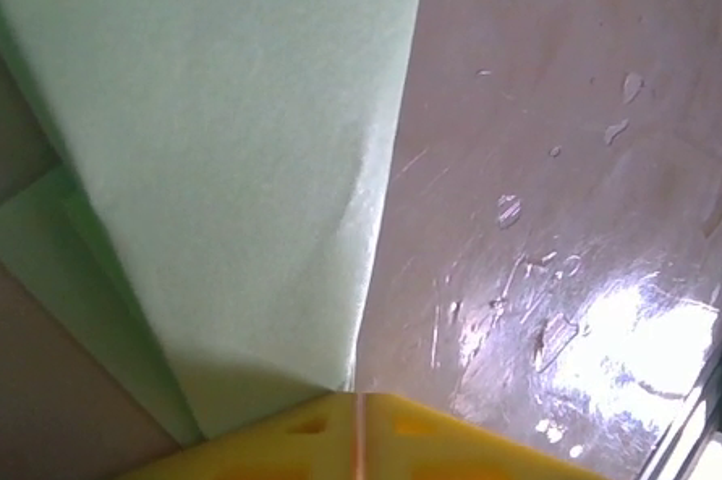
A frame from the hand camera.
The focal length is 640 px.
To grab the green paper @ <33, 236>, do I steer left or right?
left
